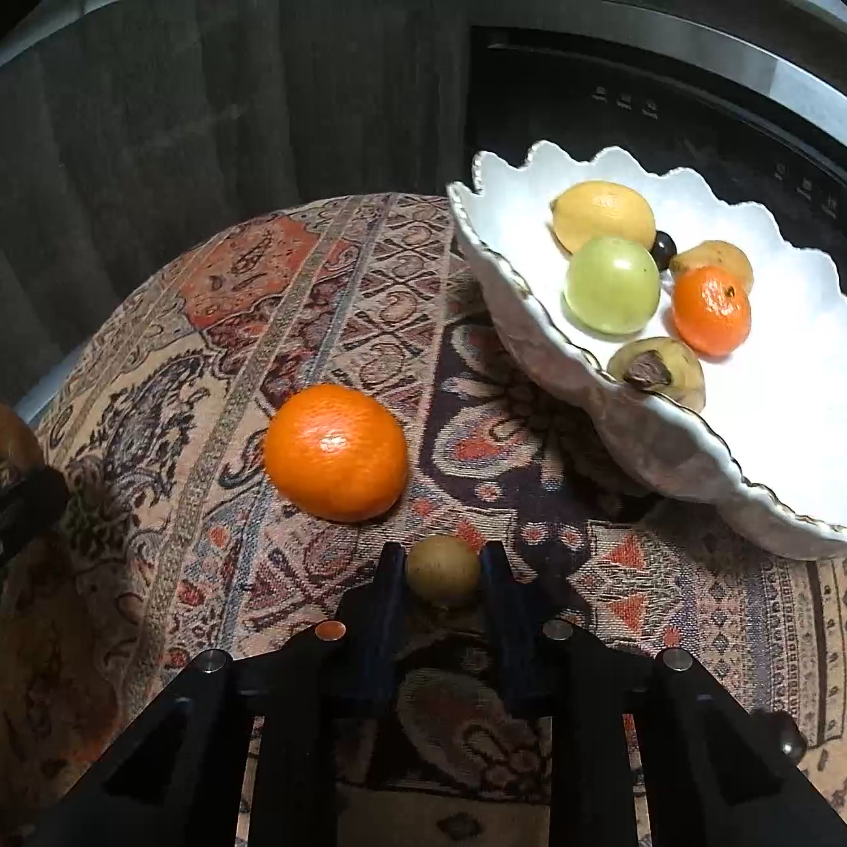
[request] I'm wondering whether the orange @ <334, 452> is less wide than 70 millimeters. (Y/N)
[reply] Y
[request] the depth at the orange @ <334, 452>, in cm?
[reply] 10.7 centimeters
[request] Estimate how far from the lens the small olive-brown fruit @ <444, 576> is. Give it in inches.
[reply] 4.3 inches
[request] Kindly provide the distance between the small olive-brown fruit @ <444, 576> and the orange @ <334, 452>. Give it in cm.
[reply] 4.5 centimeters
